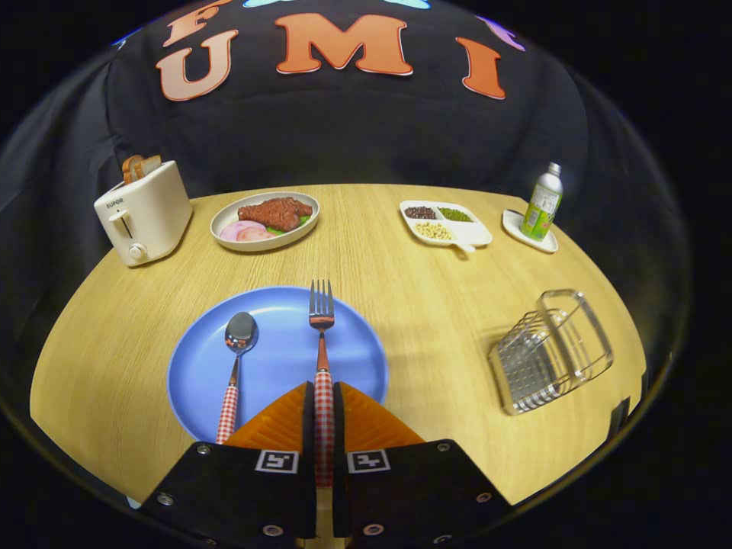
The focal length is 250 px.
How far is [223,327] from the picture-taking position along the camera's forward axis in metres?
0.23

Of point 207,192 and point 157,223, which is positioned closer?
point 157,223

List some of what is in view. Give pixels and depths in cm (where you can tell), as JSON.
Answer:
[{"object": "toaster", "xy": [143, 213], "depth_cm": 26.3}, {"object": "spoon", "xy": [239, 347], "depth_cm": 20.9}, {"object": "wooden table", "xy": [440, 306], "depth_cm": 28.9}, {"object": "wire cutlery holder", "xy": [551, 351]}, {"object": "blue plate", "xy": [355, 358], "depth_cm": 21.8}, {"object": "bottle", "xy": [542, 201]}]

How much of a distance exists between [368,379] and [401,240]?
26.9 centimetres

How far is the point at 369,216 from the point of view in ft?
1.54

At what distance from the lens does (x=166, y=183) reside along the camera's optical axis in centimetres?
31.1

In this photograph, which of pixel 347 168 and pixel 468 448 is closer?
pixel 468 448

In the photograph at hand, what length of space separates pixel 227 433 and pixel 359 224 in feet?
1.33

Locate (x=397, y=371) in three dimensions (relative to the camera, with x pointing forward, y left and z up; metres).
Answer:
(0.217, -0.033, -0.103)

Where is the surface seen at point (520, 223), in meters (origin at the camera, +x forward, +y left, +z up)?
(0.474, -0.353, 0.133)

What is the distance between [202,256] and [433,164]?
0.65 meters

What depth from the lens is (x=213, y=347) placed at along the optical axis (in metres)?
0.21

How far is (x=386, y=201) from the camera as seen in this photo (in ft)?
1.74

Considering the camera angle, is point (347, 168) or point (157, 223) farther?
point (347, 168)

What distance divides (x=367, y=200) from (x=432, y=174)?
0.28 metres

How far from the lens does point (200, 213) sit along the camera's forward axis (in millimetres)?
492

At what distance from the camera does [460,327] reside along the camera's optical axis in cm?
26.4

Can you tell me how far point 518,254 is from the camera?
0.40m
